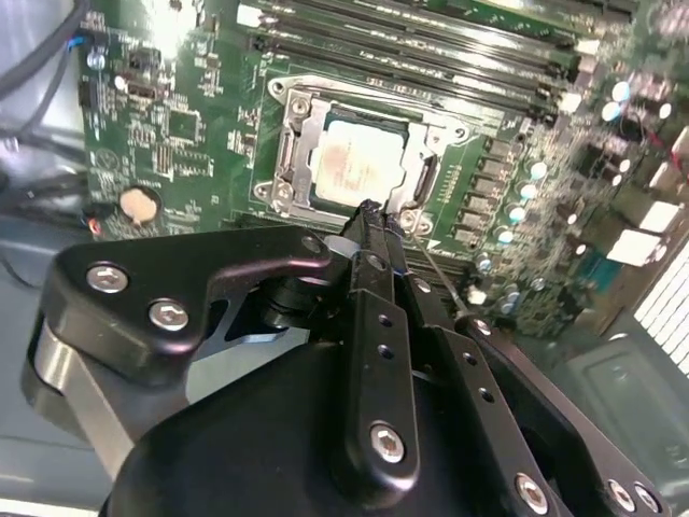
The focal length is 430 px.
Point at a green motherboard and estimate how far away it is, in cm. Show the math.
Location: (515, 126)
Edge pixels: (88, 168), (682, 168)
Size in the image = 682 - 88 = 594 px
Actual size ≈ 30.8 cm
Distance from the camera = focal length × actual size / size in the image = 430 × 30.8 / 594 = 22.3 cm
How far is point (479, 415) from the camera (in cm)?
7.5
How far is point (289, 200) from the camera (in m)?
0.23
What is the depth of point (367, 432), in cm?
6.2
